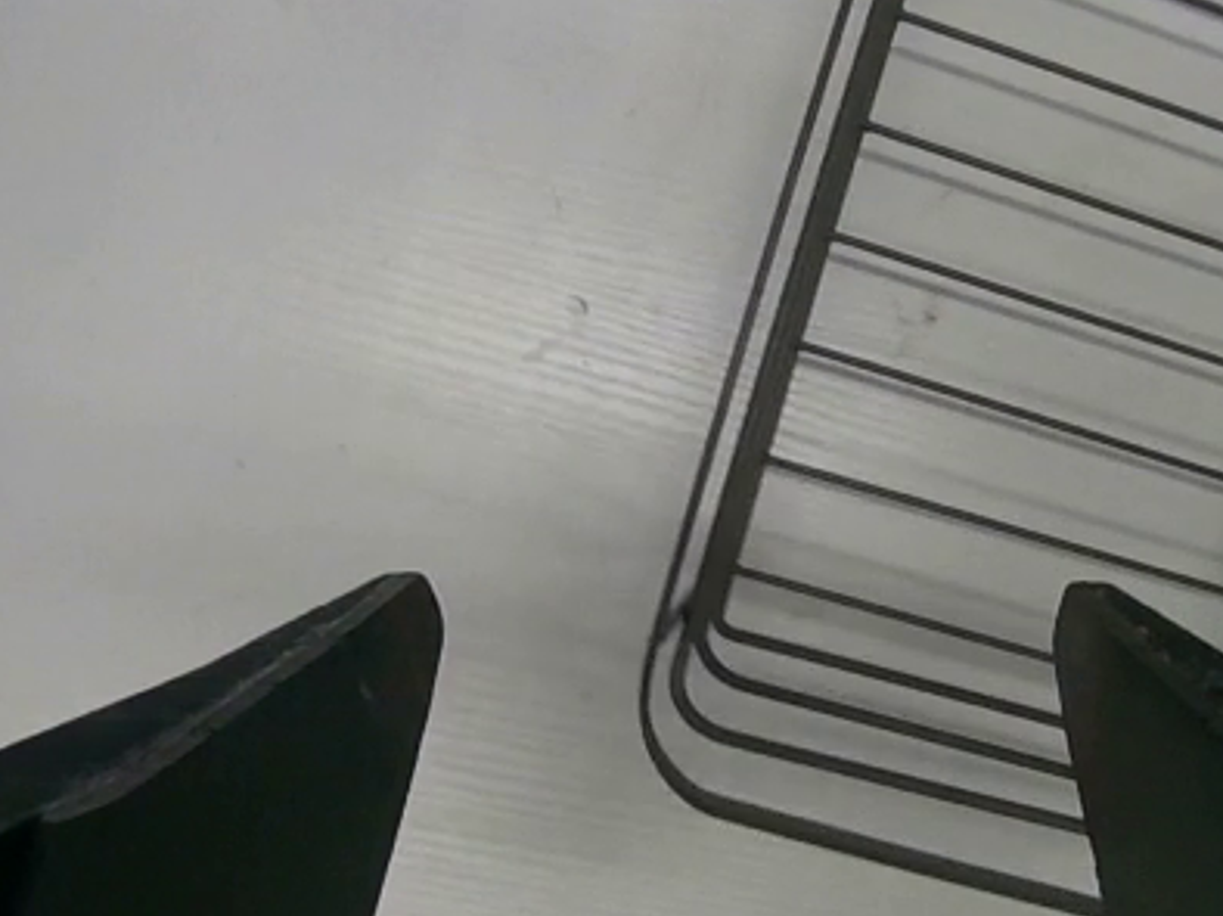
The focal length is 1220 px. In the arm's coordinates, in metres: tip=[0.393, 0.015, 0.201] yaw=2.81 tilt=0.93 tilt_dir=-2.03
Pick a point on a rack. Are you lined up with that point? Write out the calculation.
Rack: pixel (1115, 228)
Where the gripper would land if it went straight down: (662, 548)
Error right in the picture ≈ 0.127 m
Error up in the picture ≈ 0.091 m
Picture right, in the arm's axes = (cos(yaw), sin(yaw)) = (cos(2.81), sin(2.81)) = (-0.946, 0.326)
Picture up, in the arm's axes = (-sin(yaw), cos(yaw)) = (-0.326, -0.946)
Move = error right · picture right + error up · picture up = 0.127 · (-0.946, 0.326) + 0.091 · (-0.326, -0.946) = (-0.150, -0.045) m
Target = tip + move = (0.393, 0.015) + (-0.150, -0.045) = (0.243, -0.030) m
Length of the move = √((-0.150)² + (-0.045)²) = 0.157 m
Lined up (within 0.02 m)? 0.157 ≥ 0.02, so no
